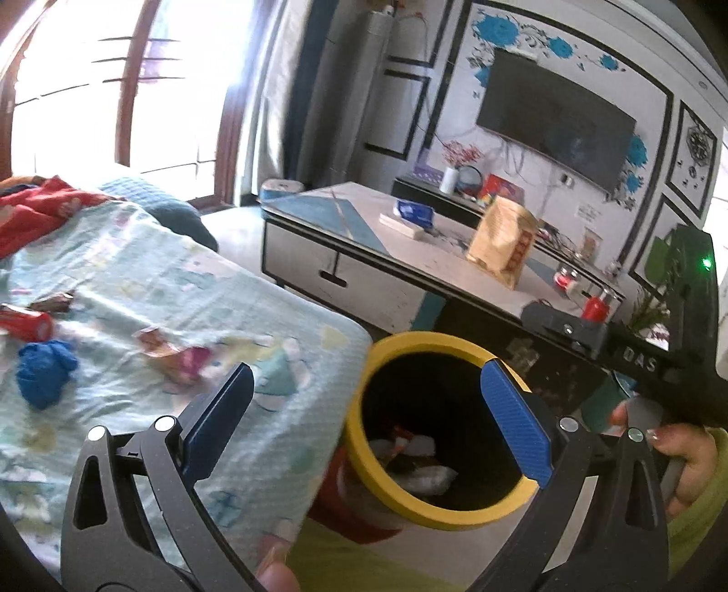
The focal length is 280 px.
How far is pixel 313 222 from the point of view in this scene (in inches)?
33.77

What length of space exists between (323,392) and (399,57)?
268.3cm

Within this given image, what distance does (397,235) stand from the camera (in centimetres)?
94.0

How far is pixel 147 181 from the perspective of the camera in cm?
74.3

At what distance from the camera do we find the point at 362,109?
189.7cm

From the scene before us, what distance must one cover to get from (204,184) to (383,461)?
82.32 inches

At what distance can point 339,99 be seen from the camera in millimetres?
1870

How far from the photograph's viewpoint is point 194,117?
52.61 inches

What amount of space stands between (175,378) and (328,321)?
163mm

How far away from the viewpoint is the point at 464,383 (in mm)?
398

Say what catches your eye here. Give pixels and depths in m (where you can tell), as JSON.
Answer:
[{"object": "red can", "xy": [25, 324]}, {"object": "blue crumpled wad", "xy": [43, 372]}, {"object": "pale blanket", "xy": [137, 273], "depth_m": 0.253}]

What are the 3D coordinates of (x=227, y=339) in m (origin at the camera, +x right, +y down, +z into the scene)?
(-0.121, 0.043, 0.225)

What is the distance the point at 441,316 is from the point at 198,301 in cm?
66.8

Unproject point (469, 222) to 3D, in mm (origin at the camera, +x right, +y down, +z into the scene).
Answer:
(735, -475, 1826)

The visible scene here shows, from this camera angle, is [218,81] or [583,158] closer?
[218,81]

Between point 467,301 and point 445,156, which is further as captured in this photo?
point 445,156

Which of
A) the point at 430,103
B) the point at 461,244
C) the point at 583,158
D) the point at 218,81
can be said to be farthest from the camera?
the point at 430,103

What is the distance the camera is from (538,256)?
64.54 inches
